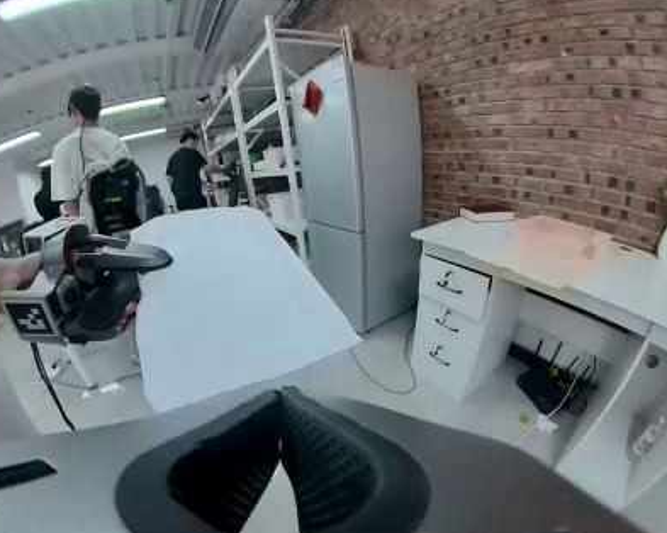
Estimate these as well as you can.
- Along the viewing direction, how far away is the point at <397, 338> in centimeters? Return JSON.
- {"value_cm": 167}
- What's the range from the camera to the point at <326, 143> in centimeters? Return JSON.
- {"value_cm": 134}
- what depth is the point at <338, 369> at
Give it in centimeters. Return JSON.
- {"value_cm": 144}
- Tell me the distance from the camera to the spot at <226, 294>. Give it in centimeters. Return JSON.
- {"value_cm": 25}
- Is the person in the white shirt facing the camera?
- No, they face away.
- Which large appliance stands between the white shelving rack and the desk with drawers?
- A refrigerator stands between the shelving rack and the desk.
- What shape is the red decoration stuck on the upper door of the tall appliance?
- Diamond
